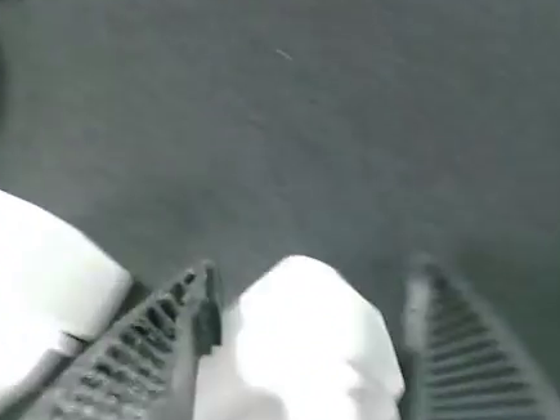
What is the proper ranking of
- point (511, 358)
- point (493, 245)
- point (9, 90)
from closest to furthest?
point (511, 358), point (493, 245), point (9, 90)

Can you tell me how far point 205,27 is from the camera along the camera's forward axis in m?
0.208

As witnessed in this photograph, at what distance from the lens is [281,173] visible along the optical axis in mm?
175

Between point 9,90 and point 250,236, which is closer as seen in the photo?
point 250,236

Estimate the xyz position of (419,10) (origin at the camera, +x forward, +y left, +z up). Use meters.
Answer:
(0.195, -0.047, 0.067)

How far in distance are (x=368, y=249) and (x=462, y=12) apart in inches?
3.52

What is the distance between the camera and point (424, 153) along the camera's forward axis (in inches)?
6.71

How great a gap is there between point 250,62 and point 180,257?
7.1 centimetres

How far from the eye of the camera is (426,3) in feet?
0.645

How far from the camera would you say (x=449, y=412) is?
0.288 ft

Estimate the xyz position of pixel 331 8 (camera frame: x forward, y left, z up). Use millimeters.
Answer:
(202, -18, 70)

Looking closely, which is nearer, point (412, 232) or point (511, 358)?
point (511, 358)

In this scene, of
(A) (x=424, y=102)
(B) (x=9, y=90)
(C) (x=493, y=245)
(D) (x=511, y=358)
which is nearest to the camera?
(D) (x=511, y=358)

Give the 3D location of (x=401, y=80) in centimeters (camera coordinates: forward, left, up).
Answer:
(18.4, -3.8, 4.1)

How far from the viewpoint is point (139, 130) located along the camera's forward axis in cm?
19.0

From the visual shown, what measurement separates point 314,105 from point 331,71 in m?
0.014

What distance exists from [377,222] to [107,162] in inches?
3.48

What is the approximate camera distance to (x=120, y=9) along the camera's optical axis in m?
0.220

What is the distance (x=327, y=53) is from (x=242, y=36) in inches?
1.24

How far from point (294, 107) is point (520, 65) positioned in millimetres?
71

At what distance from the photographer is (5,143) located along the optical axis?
19.5cm

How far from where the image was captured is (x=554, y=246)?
153mm

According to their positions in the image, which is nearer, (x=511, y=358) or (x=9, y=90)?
(x=511, y=358)
